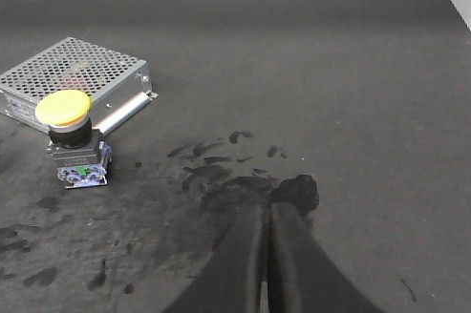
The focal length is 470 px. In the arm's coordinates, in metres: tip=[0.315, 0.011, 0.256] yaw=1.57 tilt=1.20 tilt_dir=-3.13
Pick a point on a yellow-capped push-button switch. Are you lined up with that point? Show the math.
Yellow-capped push-button switch: at (65, 108)
Spot straight below the gripper: (265, 239)
Error right in the picture ~ -0.143 m
Error up in the picture ~ 0.191 m
Picture right, in the arm's axes = (cos(yaw), sin(yaw)) = (cos(1.57), sin(1.57)) = (0.001, 1.000)
Picture up, in the arm's axes = (-sin(yaw), cos(yaw)) = (-1.000, 0.001)
Move = error right * picture right + error up * picture up = -0.143 * (0.001, 1.000) + 0.191 * (-1.000, 0.001) = (-0.191, -0.143) m
New position = tip + move = (0.315, 0.011) + (-0.191, -0.143) = (0.124, -0.132) m
Distance to move = sqrt((-0.191)**2 + (-0.143)**2) = 0.239 m
Lined up (within 0.02 m)? 0.239 >= 0.02, so no
